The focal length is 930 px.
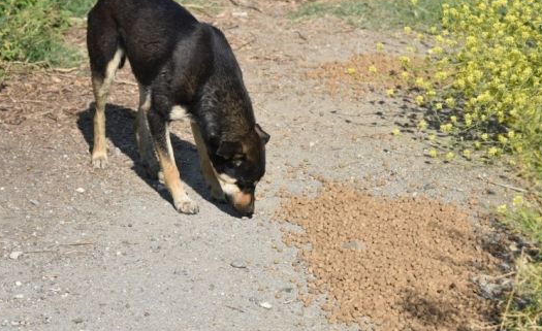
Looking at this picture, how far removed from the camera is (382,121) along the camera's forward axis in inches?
334

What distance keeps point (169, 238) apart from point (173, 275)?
0.52 m

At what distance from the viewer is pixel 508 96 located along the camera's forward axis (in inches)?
271

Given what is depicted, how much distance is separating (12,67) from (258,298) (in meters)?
4.50

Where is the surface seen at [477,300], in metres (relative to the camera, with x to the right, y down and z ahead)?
(1.26, 0.83, 5.70)

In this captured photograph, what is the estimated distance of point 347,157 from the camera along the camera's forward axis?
307 inches

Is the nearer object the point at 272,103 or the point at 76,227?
the point at 76,227

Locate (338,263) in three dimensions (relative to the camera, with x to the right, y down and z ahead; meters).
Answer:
(0.44, 0.65, 6.14)

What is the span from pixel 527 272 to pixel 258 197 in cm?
361

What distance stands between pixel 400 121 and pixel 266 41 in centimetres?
244

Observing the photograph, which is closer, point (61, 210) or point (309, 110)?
point (61, 210)

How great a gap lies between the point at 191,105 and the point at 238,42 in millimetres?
3629

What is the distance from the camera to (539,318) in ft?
13.9

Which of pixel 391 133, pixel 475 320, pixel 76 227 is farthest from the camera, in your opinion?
pixel 391 133

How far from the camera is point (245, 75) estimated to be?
30.9 feet

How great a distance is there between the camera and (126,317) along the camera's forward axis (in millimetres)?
5593

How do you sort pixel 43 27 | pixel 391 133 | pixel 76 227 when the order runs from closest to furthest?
pixel 76 227, pixel 391 133, pixel 43 27

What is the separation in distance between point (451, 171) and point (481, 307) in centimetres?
204

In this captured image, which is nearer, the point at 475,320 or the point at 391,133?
the point at 475,320

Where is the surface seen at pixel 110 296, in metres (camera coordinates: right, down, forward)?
(-0.99, 0.81, 5.79)

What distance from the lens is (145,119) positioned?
302 inches

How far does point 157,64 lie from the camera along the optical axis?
696 centimetres

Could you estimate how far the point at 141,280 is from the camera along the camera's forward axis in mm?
5986
